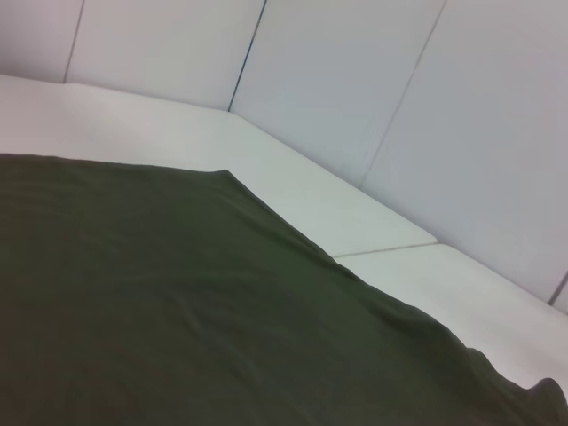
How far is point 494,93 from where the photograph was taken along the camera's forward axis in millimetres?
863

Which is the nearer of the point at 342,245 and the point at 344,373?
the point at 344,373

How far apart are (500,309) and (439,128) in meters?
0.337

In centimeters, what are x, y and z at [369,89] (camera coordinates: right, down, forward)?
(17.0, -23.6, 100.1)

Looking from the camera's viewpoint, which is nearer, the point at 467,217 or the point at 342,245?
the point at 342,245

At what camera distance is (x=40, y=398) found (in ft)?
1.011

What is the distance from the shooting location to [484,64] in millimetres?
871

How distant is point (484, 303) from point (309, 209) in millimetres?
270

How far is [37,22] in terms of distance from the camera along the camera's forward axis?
2.773 ft

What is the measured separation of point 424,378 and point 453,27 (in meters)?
0.634

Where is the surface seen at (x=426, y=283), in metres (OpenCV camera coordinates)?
(0.194, 0.088, 0.709)

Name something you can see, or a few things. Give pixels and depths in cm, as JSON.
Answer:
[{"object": "pale panelled wall", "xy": [355, 89], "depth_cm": 102.0}]

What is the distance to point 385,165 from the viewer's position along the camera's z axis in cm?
99.3

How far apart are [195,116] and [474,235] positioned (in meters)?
0.554

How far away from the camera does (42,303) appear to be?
38.1 cm

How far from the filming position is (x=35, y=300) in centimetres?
38.0

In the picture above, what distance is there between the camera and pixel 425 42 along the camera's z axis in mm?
927

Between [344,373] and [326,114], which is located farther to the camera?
[326,114]
